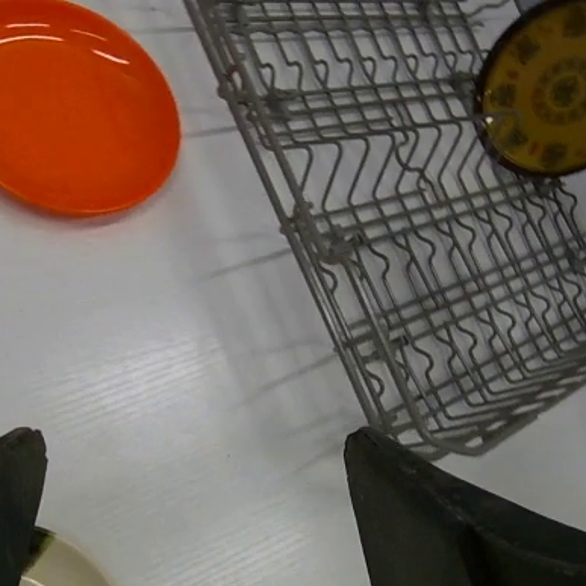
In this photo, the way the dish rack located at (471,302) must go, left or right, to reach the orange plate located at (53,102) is left.
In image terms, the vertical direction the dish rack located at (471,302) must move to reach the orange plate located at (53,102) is up.
